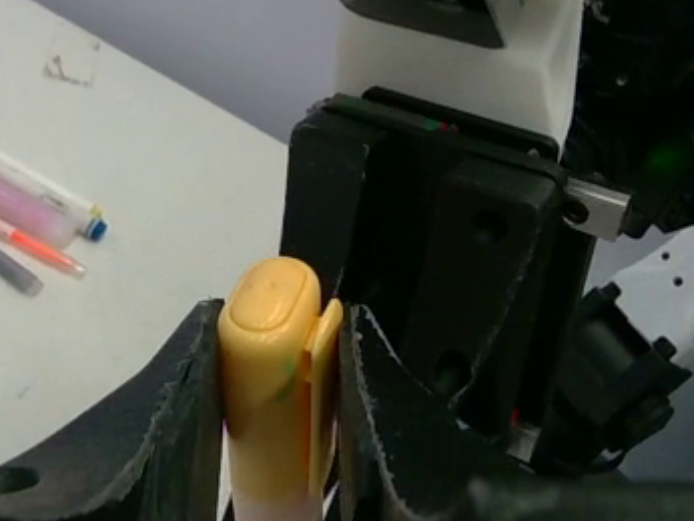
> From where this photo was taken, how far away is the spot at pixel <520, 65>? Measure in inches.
It's about 7 inches away.
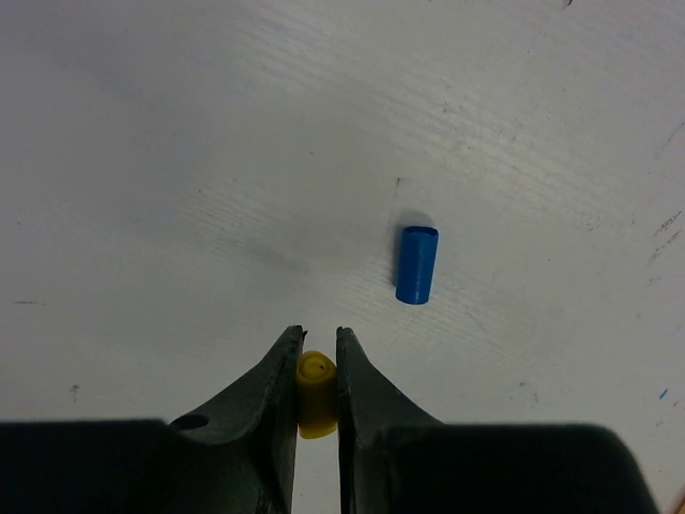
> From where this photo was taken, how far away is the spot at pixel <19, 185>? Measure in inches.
It's about 7 inches away.
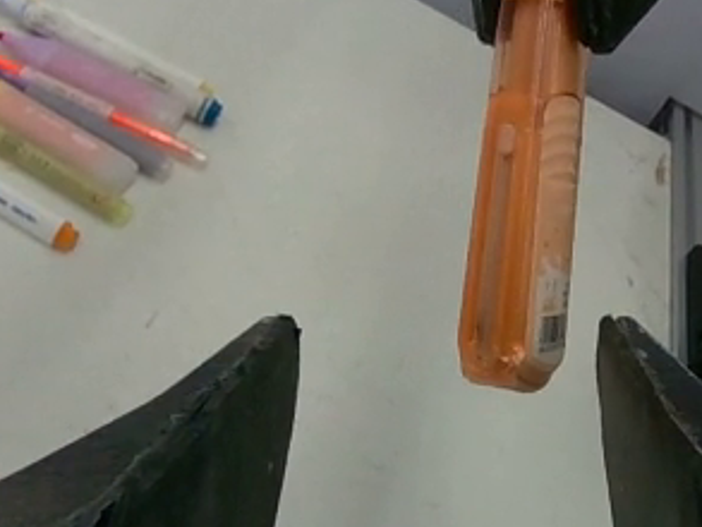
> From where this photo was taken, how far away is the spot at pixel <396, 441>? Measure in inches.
It's about 18 inches away.
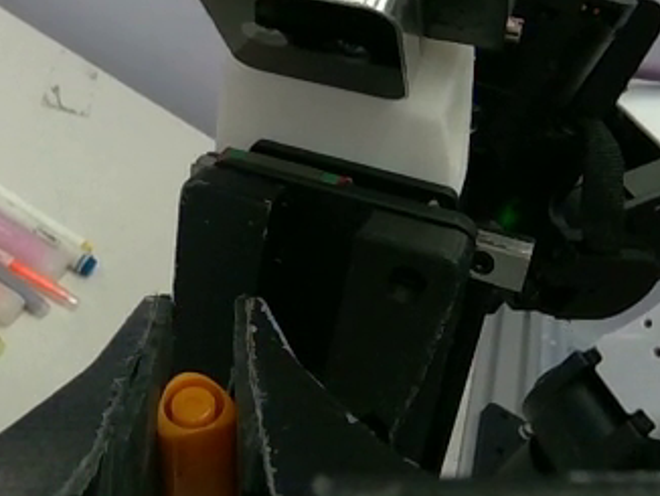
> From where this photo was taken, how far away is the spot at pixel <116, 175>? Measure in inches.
It's about 26 inches away.
